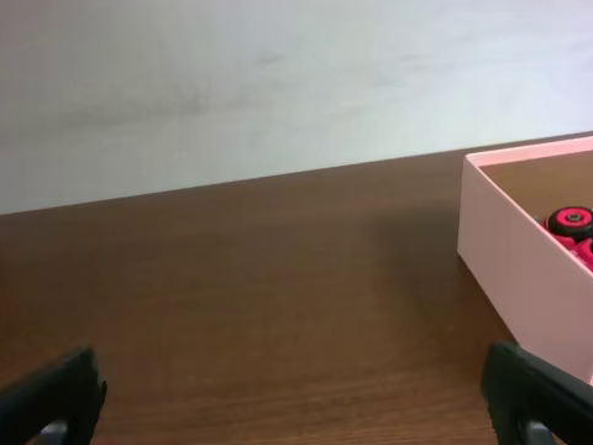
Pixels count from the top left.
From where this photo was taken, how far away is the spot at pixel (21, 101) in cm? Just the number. 58.1
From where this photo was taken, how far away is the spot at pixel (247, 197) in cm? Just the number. 58.4
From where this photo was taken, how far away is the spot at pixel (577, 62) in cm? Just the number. 55.3
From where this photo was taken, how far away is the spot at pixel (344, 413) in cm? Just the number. 27.1
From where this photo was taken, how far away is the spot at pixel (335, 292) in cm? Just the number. 37.9
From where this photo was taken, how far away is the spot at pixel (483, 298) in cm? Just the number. 34.3
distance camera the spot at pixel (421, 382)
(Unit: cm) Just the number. 28.2
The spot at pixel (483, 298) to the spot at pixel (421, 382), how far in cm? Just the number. 10.6
